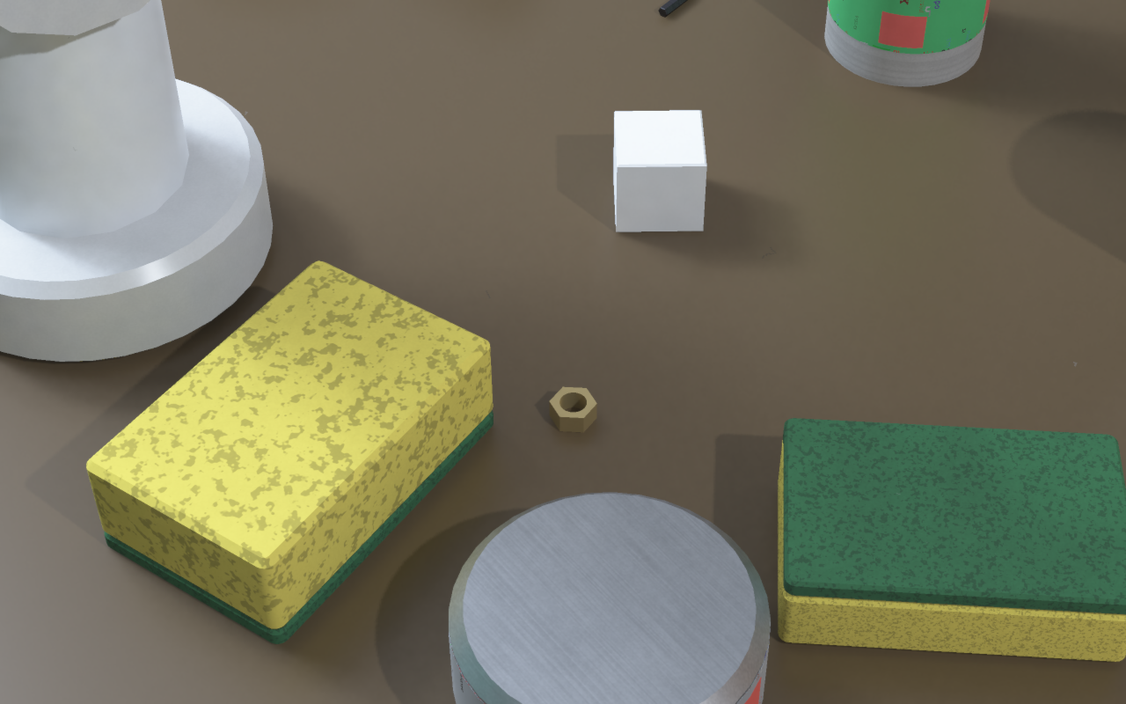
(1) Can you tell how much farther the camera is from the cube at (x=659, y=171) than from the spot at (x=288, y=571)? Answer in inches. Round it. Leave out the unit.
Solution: 5
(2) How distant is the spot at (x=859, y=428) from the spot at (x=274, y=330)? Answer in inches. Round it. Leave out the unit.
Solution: 7
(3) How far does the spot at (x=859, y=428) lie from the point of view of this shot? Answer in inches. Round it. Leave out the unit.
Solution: 22
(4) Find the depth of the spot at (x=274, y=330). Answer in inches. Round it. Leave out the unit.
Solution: 23
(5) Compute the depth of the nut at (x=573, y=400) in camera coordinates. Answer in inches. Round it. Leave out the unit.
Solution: 24
